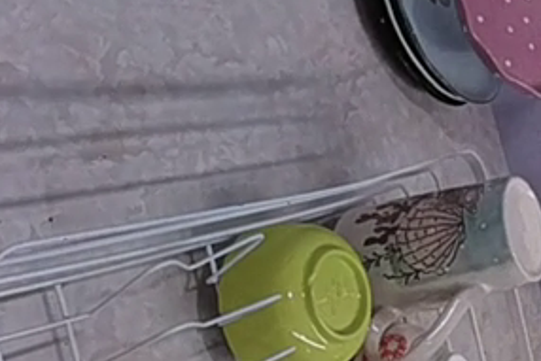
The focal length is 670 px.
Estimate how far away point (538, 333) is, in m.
0.770
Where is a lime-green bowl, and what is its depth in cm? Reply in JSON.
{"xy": [303, 263], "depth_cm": 39.9}
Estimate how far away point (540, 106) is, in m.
0.871
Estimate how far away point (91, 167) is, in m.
0.394
